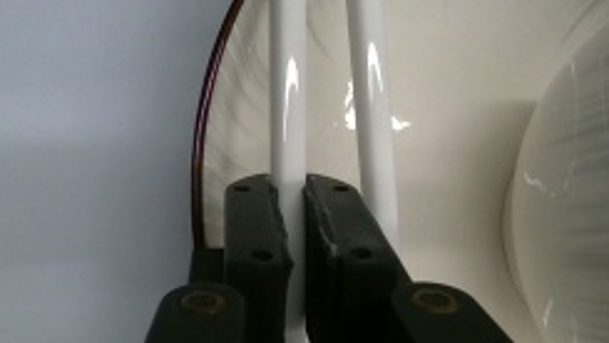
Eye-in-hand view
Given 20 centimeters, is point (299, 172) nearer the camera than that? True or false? true
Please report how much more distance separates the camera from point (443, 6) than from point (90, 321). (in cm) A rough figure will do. about 5 centimeters
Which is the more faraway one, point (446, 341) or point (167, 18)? point (167, 18)
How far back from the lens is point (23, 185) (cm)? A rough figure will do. about 11 centimeters
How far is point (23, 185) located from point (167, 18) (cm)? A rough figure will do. about 5 centimeters
